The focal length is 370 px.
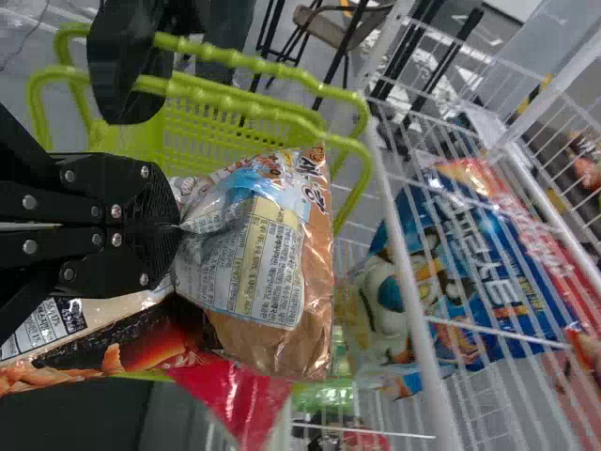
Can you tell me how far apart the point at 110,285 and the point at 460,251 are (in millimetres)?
402

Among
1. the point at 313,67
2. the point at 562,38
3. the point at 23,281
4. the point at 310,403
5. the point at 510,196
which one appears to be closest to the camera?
the point at 23,281

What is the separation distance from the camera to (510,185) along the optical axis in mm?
490

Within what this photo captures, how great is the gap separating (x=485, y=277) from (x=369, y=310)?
0.160 m

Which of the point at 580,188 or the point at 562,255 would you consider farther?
the point at 580,188

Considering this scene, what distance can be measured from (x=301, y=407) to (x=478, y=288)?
18.32 inches

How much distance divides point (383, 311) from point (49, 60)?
1781 millimetres

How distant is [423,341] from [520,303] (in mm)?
203

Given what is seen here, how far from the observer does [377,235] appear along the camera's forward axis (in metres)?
0.578

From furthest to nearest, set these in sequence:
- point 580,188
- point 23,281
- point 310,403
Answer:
1. point 580,188
2. point 310,403
3. point 23,281

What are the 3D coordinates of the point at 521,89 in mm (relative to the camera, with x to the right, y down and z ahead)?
(1266, -782, 2141)

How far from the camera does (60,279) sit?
0.108 m

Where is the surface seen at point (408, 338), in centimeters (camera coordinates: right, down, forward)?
(12.5, 14.0, 44.7)

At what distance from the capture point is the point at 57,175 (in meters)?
0.108

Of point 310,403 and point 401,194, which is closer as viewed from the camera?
point 401,194

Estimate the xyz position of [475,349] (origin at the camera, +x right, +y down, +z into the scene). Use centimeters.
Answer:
(18.4, 13.6, 39.6)

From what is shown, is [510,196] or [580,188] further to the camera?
[580,188]

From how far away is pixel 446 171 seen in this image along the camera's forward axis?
500 mm

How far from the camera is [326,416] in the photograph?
70.8 centimetres

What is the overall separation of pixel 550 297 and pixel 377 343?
0.675 ft

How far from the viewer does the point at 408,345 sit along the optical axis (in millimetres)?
443

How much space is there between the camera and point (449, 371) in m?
0.422

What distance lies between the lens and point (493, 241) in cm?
42.7
